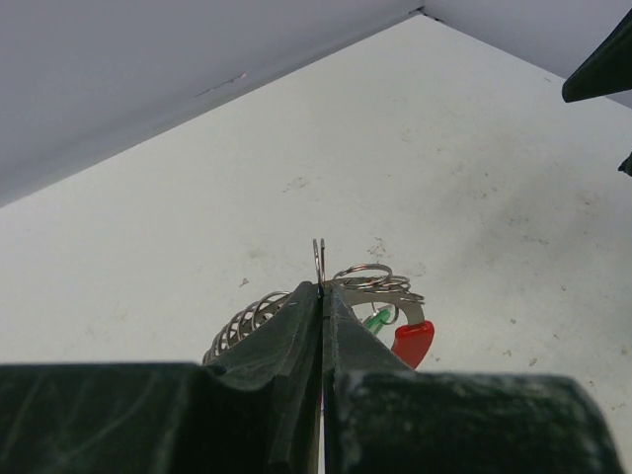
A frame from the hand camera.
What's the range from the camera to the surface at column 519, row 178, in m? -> 0.559
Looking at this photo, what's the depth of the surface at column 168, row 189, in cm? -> 54.7
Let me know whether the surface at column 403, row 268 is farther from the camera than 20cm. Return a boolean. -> true
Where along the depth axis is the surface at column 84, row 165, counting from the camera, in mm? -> 575
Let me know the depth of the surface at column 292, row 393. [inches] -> 2.9
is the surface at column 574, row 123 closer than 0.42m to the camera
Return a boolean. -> false
